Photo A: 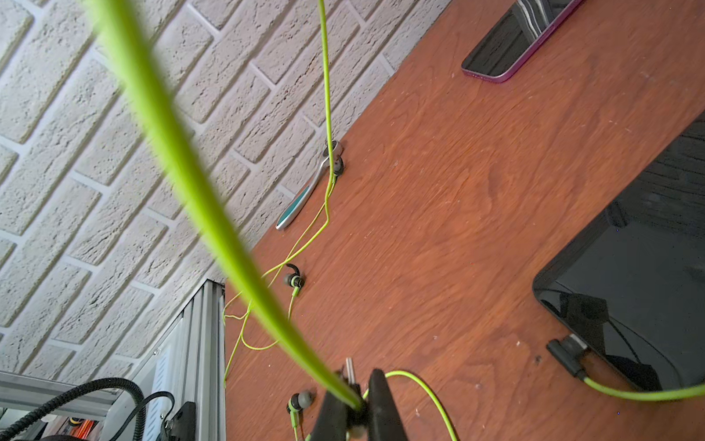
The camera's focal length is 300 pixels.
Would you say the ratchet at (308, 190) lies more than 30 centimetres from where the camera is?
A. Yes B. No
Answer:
A.
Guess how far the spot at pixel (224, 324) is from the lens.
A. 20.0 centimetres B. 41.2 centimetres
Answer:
B.
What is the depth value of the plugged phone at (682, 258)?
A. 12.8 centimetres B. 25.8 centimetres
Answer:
A.
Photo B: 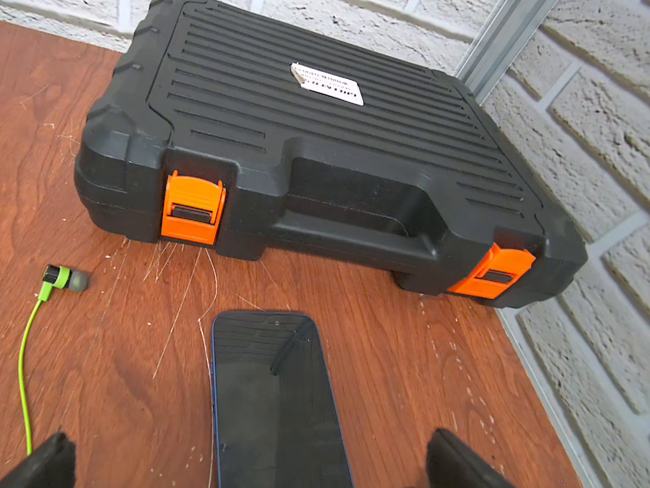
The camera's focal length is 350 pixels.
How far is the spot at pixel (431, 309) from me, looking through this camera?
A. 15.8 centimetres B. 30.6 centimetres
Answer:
B.
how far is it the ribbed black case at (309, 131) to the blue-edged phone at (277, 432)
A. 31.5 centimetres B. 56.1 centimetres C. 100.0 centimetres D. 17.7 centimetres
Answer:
D.
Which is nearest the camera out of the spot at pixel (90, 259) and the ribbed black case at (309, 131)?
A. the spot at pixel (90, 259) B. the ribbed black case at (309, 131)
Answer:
A.
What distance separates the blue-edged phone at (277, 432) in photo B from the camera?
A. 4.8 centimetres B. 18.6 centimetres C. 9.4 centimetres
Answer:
B.
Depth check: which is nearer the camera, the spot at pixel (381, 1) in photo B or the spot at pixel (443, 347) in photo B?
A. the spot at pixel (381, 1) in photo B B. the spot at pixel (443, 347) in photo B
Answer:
B.
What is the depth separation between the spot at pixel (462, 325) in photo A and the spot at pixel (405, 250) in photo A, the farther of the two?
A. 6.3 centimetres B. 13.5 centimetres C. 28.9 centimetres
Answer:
A.
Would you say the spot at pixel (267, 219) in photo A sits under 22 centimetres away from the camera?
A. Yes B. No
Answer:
B.
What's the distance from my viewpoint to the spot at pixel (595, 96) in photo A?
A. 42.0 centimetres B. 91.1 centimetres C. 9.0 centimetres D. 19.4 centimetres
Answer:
D.
